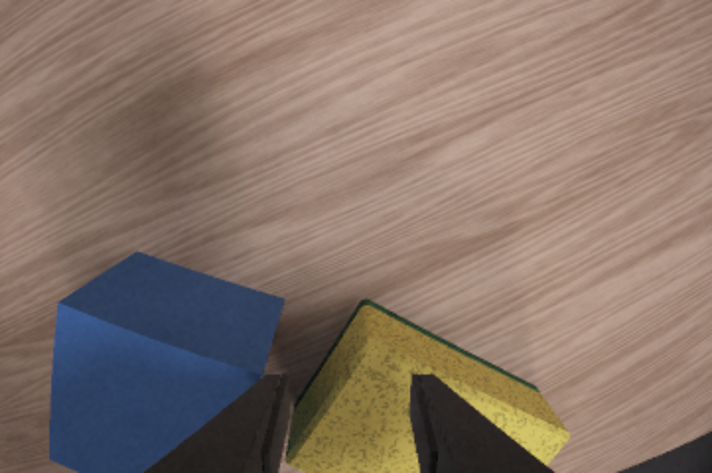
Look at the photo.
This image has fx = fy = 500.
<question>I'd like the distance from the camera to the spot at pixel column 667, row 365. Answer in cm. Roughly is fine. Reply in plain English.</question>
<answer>From where the picture was taken, the spot at pixel column 667, row 365 is about 19 cm away.</answer>
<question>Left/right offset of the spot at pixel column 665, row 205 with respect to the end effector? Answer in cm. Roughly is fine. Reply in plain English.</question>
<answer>The lateral shift required before the jaws line up with the spot at pixel column 665, row 205 is 13 cm to the right.</answer>
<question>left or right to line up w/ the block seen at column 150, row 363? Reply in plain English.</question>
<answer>Relative to my fingers, the block seen at column 150, row 363 is on my left.</answer>
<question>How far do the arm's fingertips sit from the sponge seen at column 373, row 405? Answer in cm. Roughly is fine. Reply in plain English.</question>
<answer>The gap between the jaw tips and the sponge seen at column 373, row 405 is about 3 cm.</answer>
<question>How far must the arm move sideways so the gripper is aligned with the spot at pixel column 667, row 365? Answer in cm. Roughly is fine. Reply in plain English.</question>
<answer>The off-center distance of the spot at pixel column 667, row 365 from the gripper centerline is 15 cm to the right.</answer>
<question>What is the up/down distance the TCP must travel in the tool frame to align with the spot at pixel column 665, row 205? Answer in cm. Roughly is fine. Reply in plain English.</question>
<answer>In the gripper's frame, the spot at pixel column 665, row 205 sits relative to its pointing line, up or down, at 4 cm up.</answer>
